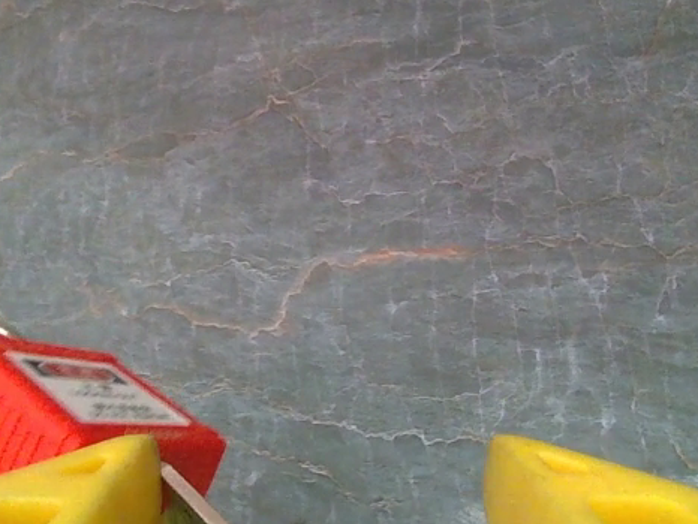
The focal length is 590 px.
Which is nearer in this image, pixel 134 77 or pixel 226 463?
pixel 226 463

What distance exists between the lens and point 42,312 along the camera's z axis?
15.41 inches

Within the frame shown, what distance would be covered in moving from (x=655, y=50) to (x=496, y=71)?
0.06 meters

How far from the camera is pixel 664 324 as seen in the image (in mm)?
230

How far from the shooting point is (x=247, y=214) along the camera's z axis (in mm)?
319

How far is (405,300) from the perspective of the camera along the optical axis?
277 mm

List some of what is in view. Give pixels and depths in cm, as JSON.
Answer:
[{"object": "grey stone-look table", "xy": [466, 189], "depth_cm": 26.6}]

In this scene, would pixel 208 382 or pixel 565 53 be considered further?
pixel 208 382

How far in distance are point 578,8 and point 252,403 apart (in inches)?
9.62

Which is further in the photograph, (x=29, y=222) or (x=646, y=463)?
(x=29, y=222)

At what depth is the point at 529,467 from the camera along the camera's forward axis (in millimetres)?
79

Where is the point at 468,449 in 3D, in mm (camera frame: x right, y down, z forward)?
(52, 82, 261)

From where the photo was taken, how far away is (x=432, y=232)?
0.27 meters

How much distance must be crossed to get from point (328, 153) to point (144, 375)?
174 mm

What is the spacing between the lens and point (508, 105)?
260 mm

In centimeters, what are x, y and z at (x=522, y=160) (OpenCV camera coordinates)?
(7.5, -4.4, 25.6)

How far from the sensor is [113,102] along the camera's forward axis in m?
0.37

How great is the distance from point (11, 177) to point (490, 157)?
0.35 metres
